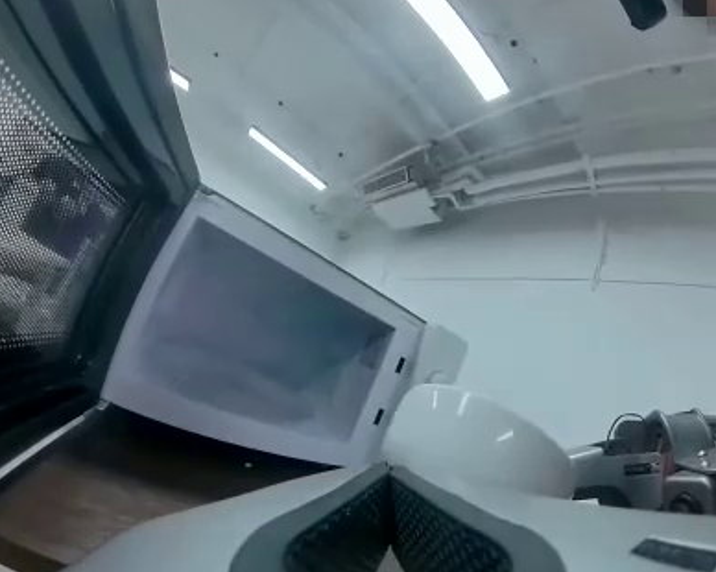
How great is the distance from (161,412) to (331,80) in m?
3.475

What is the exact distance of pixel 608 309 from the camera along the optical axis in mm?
1502

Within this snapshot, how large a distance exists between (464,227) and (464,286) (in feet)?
2.760

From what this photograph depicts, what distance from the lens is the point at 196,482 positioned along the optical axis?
19.8 cm

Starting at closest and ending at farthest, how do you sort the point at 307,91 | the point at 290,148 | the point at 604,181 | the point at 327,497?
the point at 327,497 → the point at 604,181 → the point at 307,91 → the point at 290,148

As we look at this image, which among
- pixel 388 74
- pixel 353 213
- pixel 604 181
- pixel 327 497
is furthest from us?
pixel 353 213

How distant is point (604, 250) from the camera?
171.6 centimetres

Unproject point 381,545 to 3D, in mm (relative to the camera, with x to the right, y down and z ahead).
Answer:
(6, 99, 80)

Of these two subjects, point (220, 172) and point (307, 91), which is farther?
point (220, 172)

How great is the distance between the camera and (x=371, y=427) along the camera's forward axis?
35.5cm

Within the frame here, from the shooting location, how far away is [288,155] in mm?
3377

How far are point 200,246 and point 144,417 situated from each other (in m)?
0.189

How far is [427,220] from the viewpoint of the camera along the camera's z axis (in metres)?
3.377

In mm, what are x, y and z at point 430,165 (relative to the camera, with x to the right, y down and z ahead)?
(772, -1353, 2932)

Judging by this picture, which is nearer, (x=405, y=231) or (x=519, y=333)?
(x=519, y=333)

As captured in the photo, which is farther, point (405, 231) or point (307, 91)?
point (405, 231)

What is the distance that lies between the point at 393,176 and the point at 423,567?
11.098 ft

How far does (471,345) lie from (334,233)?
3556 mm

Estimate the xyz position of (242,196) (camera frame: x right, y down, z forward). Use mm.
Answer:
(-1782, -1397, 4207)

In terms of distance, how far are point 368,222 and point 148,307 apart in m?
4.575

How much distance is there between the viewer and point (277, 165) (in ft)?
13.813

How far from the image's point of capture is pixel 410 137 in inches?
117.71

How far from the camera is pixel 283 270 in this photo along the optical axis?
12.66 inches
